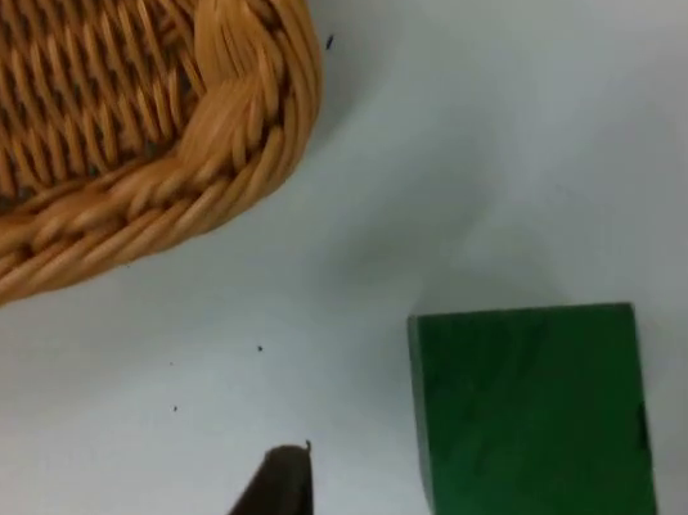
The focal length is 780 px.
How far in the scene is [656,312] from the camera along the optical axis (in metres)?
0.225

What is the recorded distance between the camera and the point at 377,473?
0.727ft

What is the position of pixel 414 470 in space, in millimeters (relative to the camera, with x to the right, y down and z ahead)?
(20, 61, 222)

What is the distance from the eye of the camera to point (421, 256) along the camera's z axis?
0.750 feet

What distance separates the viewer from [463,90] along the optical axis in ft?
0.769

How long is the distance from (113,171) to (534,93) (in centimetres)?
12.3

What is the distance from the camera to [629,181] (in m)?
0.230

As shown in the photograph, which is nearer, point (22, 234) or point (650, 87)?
point (22, 234)

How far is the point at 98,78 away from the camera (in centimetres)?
22.5

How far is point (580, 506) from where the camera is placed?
0.171 metres

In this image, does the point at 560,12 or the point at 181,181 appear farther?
the point at 560,12

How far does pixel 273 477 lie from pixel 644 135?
0.173 meters

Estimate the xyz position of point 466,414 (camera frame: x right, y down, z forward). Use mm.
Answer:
(27, 35, 175)

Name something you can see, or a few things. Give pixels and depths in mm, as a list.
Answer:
- green cube [530, 412]: 174 mm

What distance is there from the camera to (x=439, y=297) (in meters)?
0.227

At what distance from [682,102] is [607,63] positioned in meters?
0.024

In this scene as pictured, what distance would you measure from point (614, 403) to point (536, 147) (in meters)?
0.087
